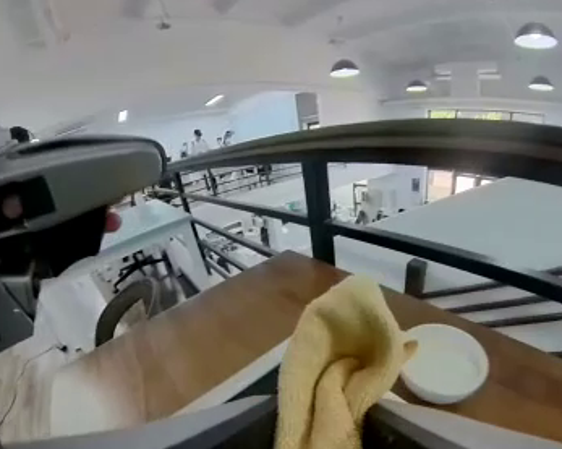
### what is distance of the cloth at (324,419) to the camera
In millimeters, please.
Around 70mm.

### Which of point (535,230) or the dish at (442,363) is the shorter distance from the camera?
The dish at (442,363).

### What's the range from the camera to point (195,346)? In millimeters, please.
It's 359mm away.

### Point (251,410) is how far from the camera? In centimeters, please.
It's roughly 7.3cm from the lens.

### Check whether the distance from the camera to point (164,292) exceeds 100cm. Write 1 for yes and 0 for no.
1

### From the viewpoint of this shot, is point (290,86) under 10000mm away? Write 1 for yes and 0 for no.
1

